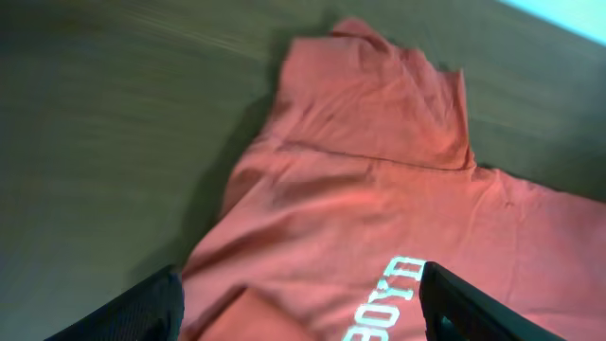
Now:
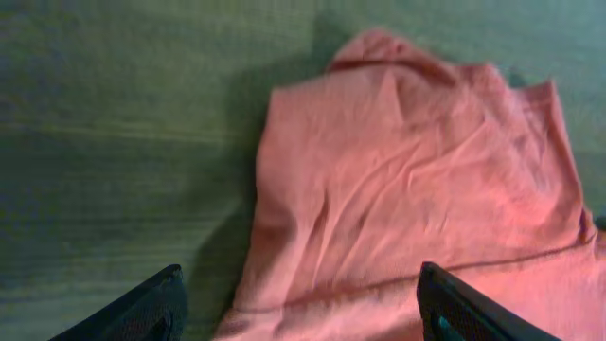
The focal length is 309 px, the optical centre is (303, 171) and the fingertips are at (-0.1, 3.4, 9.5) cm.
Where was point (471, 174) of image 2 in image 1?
[396, 108]
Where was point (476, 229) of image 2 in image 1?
[397, 142]
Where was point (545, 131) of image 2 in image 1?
[452, 99]
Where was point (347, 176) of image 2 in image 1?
[326, 90]
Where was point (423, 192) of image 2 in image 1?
[367, 112]
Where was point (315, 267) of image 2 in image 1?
[302, 132]
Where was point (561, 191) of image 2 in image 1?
[456, 137]
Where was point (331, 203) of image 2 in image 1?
[315, 103]
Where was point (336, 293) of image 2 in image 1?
[309, 147]
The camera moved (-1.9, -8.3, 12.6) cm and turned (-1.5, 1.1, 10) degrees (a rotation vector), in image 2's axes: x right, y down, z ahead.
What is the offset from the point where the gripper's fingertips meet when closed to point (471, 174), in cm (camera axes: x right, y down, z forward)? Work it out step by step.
Match in image 1: (396, 108)
Lens distortion: small
Without the rotation = (396, 108) rotated by (1.5, -1.1, -10) degrees = (377, 85)
Parallax in x = 377 - 471 = -94 px
Pixels from centre = 377 - 303 = 74 px
Depth = (focal length × move right - pixels from centre × move ahead) / parallax = (309 × (-1.9) - 74 × 12.6) / (-94) = (-587.1 - 932.4) / (-94) = -1519.5 / (-94) = 16.2 cm
Right of the camera = (x - centre x) × depth / focal length = (471 - 303) × 16.2 / 309 = 8.8 cm
Down from the camera = (y - centre y) × depth / focal length = (174 - 171) × 16.2 / 309 = 0.2 cm
From the fingertips = (right, down, depth) - fingertips = (8.8, 0.2, 16.2) - (-0.1, 3.4, 9.5) = (8.9, -3.2, 6.7) cm
Would the fingertips close on that exact spot? no
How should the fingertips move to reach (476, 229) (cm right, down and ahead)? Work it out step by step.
Match in image 1: (397, 142)
Lens distortion: small
Without the rotation = (397, 142) rotated by (1.5, -1.1, -10) degrees = (384, 119)
Parallax in y = 119 - 229 = -110 px
Pixels from centre = 119 - 171 = -52 px
Depth = (focal length × move down - pixels from centre × move ahead) / parallax = (309 × (-8.3) - (-52) × 12.6) / (-110) = (-2564.7 - (-655.2)) / (-110) = -1909.5 / (-110) = 17.4 cm
Right of the camera = (x - centre x) × depth / focal length = (476 - 303) × 17.4 / 309 = 9.7 cm
Down from the camera = (y - centre y) × depth / focal length = (229 - 171) × 17.4 / 309 = 3.3 cm
From the fingertips = (right, down, depth) - fingertips = (9.7, 3.3, 17.4) - (-0.1, 3.4, 9.5) = (9.8, -0.1, 7.9) cm
Would the fingertips close on that exact spot? no
